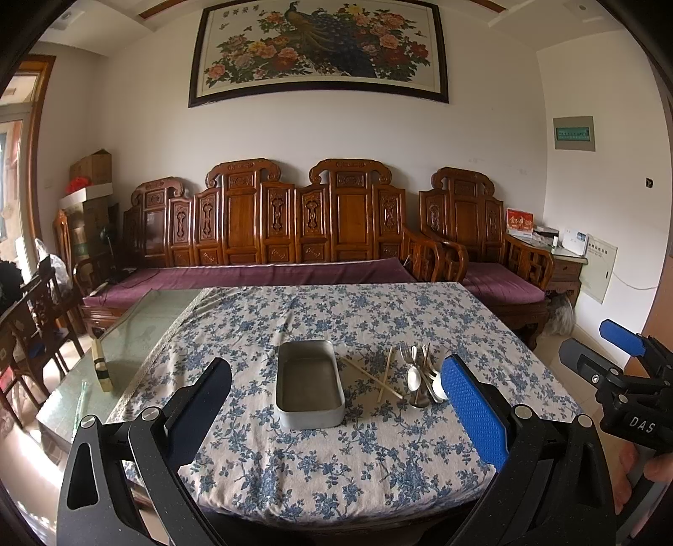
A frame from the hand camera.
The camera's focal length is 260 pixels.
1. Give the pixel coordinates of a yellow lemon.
Not in frame
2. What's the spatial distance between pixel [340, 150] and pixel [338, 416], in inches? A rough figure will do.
Roughly 61 inches
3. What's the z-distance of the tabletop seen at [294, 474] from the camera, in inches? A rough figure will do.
Roughly 13 inches
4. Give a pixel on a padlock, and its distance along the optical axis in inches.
Not in the image
